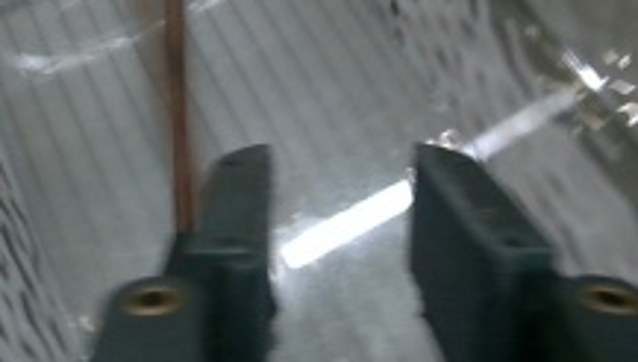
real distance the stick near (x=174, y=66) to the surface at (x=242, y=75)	26 mm
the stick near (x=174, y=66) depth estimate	236 mm
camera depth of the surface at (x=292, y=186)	222 mm
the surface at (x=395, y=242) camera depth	217 mm
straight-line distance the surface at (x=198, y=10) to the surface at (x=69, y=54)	52 mm
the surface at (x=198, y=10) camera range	245 mm
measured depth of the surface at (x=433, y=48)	220 mm
